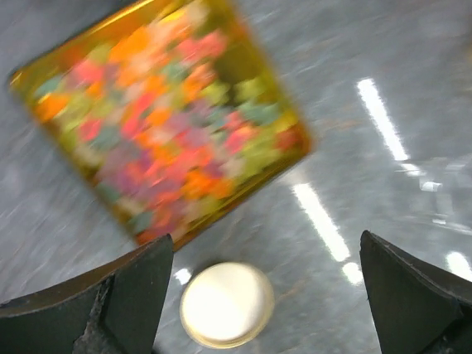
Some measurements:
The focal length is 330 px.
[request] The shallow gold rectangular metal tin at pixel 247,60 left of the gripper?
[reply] yes
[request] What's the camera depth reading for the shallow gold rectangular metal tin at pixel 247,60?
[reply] 0.295 m
